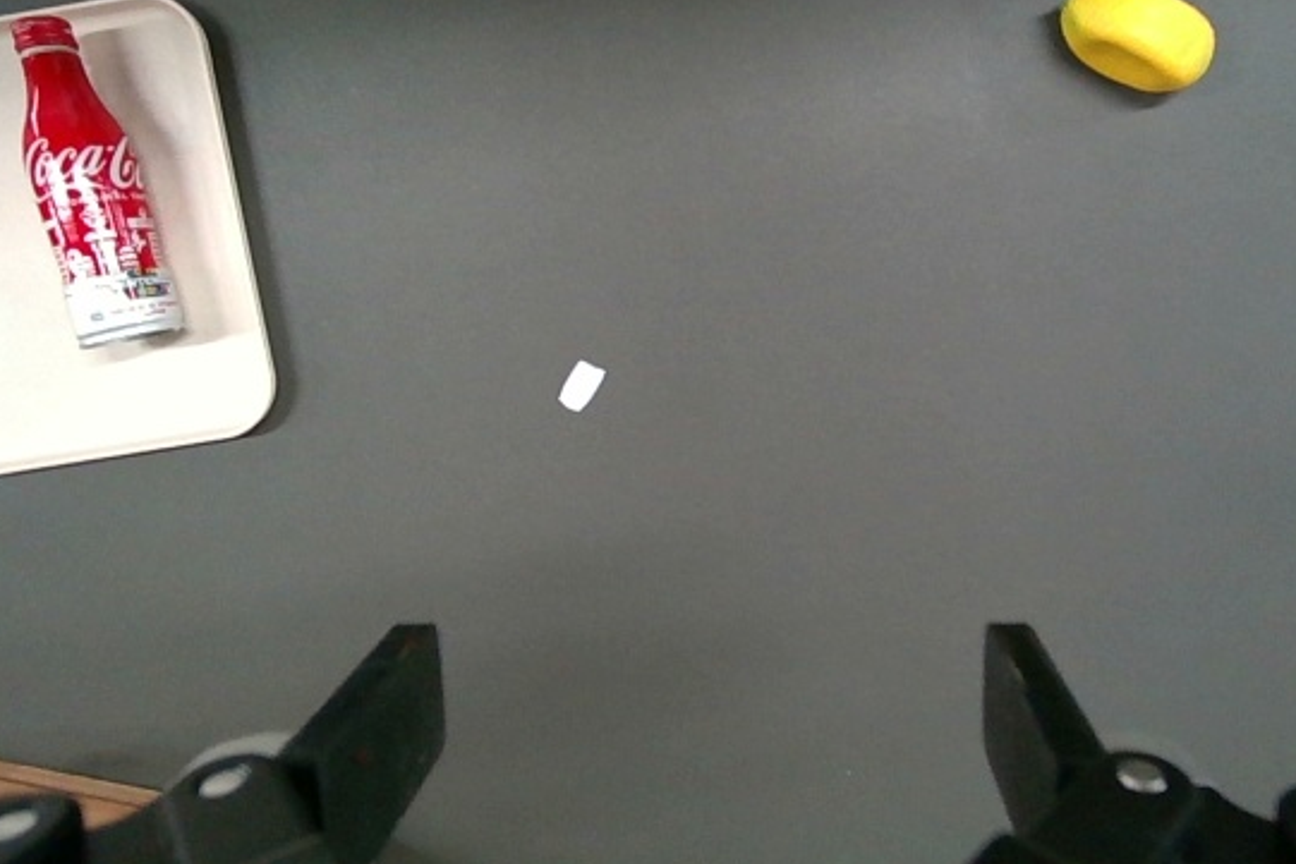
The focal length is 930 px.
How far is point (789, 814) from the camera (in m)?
0.58
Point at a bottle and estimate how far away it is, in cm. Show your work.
Location: (82, 161)
Edge pixels: (38, 18), (133, 337)
Size in the image = √((133 - 38)² + (337 - 18)²) = 333 px
Physical size ≈ 18.9 cm
Depth = focal length × physical size / size in the image = 930 × 18.9 / 333 = 52.8 cm
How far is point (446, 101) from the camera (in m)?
0.55
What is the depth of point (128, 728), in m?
0.58
